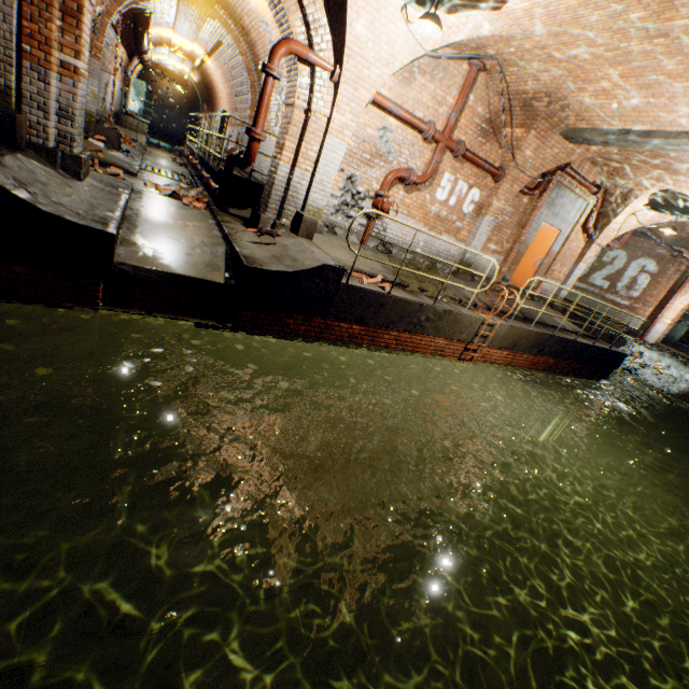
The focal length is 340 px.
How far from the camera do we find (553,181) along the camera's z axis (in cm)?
984

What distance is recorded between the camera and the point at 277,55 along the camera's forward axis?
5809 millimetres

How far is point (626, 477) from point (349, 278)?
16.7 metres

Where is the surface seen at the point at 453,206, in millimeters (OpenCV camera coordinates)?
(2875, -3639, 9062)

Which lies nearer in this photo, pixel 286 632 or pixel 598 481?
pixel 286 632

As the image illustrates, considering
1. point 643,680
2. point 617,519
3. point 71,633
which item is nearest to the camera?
point 71,633

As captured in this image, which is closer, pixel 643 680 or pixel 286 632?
pixel 286 632

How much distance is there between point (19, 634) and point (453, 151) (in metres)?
11.4

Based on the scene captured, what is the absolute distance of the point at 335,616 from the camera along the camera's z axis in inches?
246

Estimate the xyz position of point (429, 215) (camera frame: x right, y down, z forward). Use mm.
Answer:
(2183, -3323, 8898)

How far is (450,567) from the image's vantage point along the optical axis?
802 cm

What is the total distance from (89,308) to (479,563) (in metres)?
9.70

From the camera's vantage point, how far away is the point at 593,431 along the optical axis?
17.4 metres

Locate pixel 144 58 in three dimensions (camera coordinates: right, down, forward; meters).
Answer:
(-9.17, -13.13, 15.82)

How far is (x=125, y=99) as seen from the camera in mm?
19828

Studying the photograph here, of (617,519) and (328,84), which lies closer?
(328,84)

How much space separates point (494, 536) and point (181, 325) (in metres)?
9.54

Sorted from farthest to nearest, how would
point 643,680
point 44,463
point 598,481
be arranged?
point 598,481
point 643,680
point 44,463

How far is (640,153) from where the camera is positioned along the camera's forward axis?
8.22m

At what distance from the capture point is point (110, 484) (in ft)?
19.9

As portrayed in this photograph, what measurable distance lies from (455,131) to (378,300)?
4746 millimetres

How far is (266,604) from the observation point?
5969 mm

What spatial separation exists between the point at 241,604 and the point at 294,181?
308 inches
